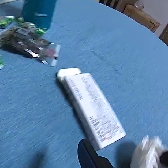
Prompt: depth from camera for the wrappers near (16,42)
Roughly is fine. Write numbers in words.
Response: Nine inches

Prompt: Measured from the camera, is the spot at pixel (130,6) farther than the spot at pixel (28,46)? (Y/N)
Response: Y

Prompt: Kindly provide the distance between the spot at pixel (130,6) and the wrappers near (16,42). Roughly is fine. Write numbers in words.
Response: Eighty-four inches

